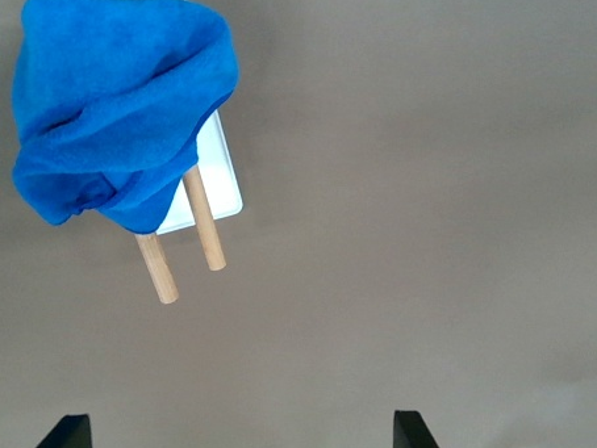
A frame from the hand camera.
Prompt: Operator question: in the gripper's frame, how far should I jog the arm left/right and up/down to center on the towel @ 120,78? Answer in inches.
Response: 3.1 to the left, then 5.3 up

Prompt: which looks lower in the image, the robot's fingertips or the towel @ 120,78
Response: the robot's fingertips

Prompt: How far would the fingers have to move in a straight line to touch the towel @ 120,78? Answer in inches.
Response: 8.0

